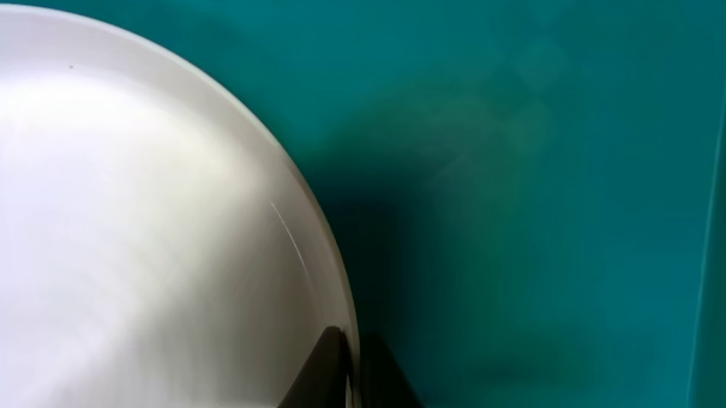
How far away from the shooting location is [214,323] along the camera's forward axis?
0.357 ft

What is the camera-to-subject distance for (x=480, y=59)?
10.5 centimetres

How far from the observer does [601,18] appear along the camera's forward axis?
0.10m

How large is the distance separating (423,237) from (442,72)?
4.4cm

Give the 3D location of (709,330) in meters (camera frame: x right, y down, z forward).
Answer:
(0.089, 0.032, 0.101)

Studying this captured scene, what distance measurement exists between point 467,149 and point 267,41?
0.06 metres

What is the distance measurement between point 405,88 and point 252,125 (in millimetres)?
43

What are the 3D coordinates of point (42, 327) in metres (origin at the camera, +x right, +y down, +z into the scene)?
(-0.095, 0.036, 0.111)

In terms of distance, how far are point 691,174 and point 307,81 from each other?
10.5 centimetres

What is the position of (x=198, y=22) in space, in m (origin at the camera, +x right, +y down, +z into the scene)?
(-0.046, -0.051, 0.107)

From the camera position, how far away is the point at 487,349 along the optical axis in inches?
4.09

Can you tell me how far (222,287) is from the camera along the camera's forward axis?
10.9cm

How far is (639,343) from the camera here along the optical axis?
10.3 cm

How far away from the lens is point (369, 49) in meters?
0.11

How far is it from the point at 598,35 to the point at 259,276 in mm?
112

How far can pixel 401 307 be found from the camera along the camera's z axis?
0.344 feet

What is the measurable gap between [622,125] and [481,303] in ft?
0.20

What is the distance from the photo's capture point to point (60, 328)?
11.0cm
